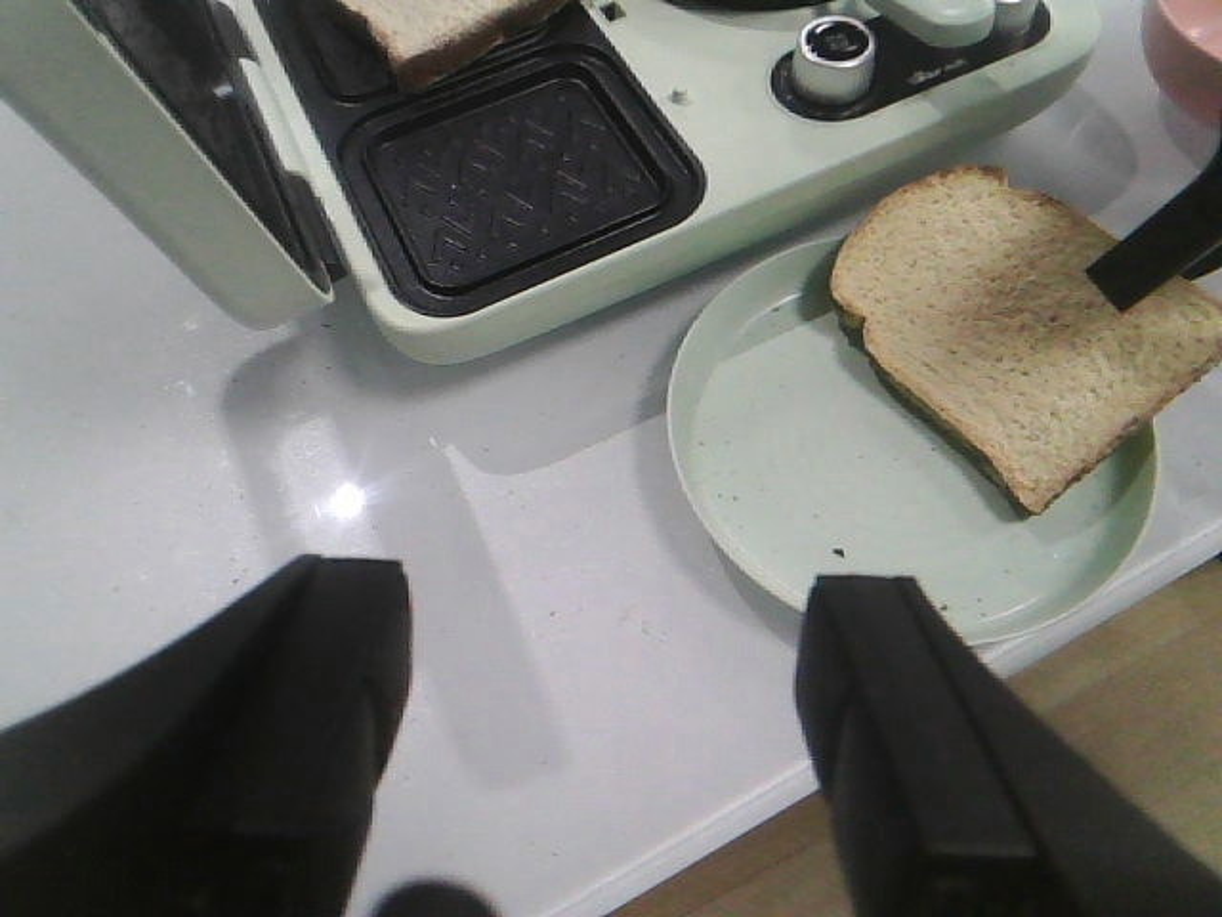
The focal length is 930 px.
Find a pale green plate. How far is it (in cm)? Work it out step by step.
Position in the image: (812, 476)
Edges: (682, 346), (1093, 590)
Size in pixels = sqrt((1093 - 682)^2 + (590 - 346)^2) = 478 px
Actual size: about 17.7 cm
Distance from the camera = focal length * actual size / size in pixels = 930 * 17.7 / 478 = 34.4 cm
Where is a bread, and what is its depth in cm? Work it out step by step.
Position in the image: (974, 304)
Edges: (895, 192), (1142, 425)
Size in pixels = sqrt((1142 - 895)^2 + (425 - 192)^2) = 340 px
Actual size: about 13.7 cm
Distance from the camera = focal length * actual size / size in pixels = 930 * 13.7 / 340 = 37.5 cm
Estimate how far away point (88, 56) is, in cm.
21.8
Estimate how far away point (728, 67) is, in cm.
41.5
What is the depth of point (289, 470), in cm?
39.3
